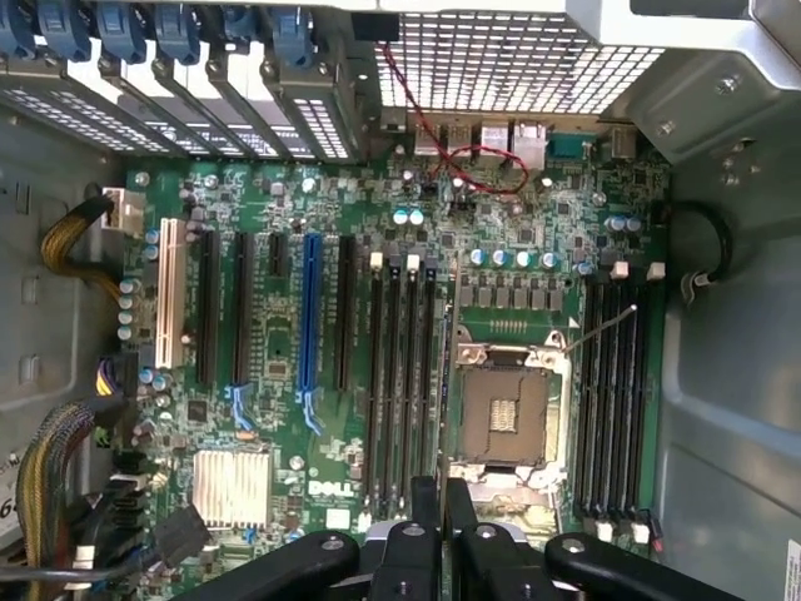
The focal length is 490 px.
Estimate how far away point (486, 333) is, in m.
0.293
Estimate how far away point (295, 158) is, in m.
0.287
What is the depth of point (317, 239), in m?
0.286
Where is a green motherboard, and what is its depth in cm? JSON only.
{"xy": [352, 331], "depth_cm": 29.0}
